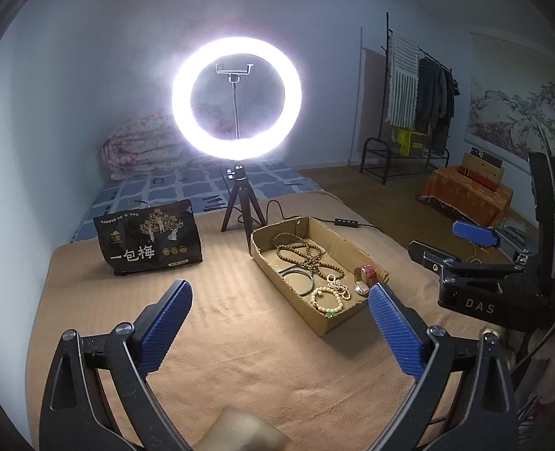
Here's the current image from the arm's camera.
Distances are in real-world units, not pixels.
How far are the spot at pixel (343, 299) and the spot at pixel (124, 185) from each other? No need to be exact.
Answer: That's roughly 1.07 m.
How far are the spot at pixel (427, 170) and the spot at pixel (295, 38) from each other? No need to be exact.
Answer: That's roughly 2.24 m.
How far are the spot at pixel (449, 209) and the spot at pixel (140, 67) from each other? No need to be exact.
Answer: That's roughly 2.47 m.
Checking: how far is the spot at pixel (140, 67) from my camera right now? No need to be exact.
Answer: It's 0.98 m away.
